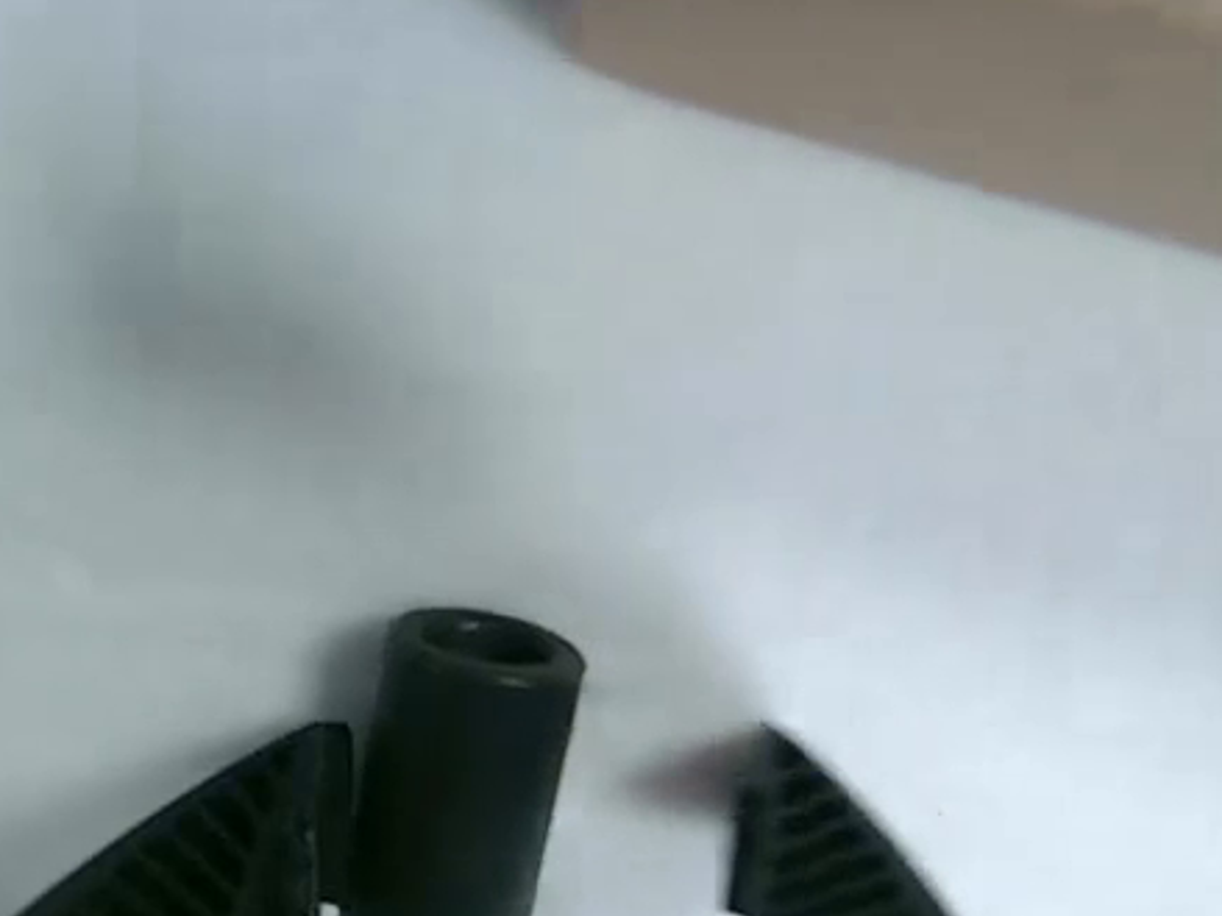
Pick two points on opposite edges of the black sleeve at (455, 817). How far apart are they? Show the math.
Physical span: about 2.0 cm
Endpoints: (356, 798), (547, 836)
Apparent span = sqrt((547 - 356)^2 + (836 - 798)^2) = 195 px
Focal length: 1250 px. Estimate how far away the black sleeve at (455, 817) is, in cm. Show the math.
Depth = focal length * physical span / apparent span = 1250 * 2.0 / 195 = 12.8 cm
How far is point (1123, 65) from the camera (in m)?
0.095
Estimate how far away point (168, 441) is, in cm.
12.0
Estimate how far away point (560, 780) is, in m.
0.128
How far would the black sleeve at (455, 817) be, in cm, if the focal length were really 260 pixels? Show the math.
Depth = focal length * physical span / apparent span = 260 * 2.0 / 195 = 2.7 cm
